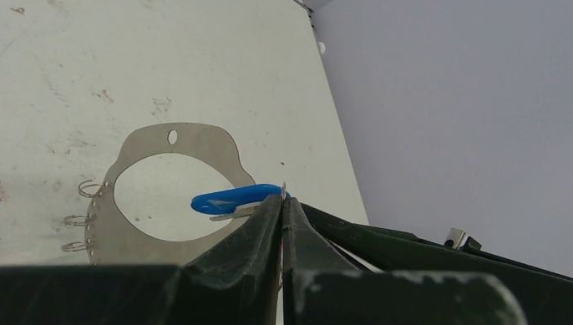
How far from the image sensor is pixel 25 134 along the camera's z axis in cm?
29.3

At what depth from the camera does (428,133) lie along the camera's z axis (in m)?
0.819

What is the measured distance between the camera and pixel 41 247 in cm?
27.8

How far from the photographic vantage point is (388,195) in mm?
864

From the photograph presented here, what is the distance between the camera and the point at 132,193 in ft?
1.169

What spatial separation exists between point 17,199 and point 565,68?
2.879ft

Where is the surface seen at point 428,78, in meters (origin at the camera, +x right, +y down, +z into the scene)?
(0.329, -0.195, 0.826)

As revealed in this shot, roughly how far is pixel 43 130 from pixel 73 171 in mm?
41

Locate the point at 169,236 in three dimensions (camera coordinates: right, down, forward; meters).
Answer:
(-0.121, 0.076, 0.378)

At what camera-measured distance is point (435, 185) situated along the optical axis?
2.645ft

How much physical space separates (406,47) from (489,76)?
201mm

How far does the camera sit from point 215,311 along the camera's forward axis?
47 millimetres

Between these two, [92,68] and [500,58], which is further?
[500,58]

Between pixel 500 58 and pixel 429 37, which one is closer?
pixel 500 58

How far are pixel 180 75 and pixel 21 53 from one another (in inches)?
7.05

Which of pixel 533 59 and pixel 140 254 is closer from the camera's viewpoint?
pixel 140 254

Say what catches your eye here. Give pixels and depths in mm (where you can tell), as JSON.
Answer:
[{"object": "blue-tagged key", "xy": [230, 199], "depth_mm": 174}, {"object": "grey keyring plate", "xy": [131, 233]}]

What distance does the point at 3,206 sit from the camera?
26.6 centimetres
